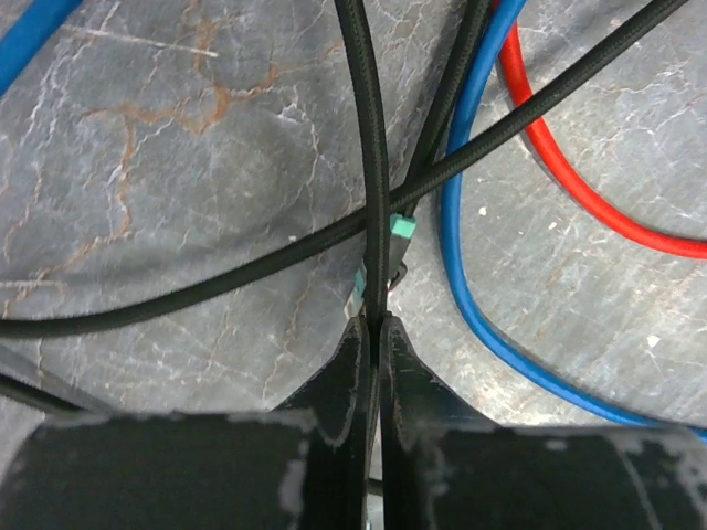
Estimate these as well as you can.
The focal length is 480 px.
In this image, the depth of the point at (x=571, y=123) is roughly 14.5 cm.
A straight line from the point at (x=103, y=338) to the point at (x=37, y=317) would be 2.1 cm long.
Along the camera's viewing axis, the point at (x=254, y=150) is 14.4 cm out.
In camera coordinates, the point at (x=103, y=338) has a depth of 17.0 cm.
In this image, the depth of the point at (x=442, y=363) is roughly 18.4 cm.
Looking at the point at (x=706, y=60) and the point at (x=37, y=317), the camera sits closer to the point at (x=706, y=60).
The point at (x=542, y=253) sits 16.5 cm from the camera.
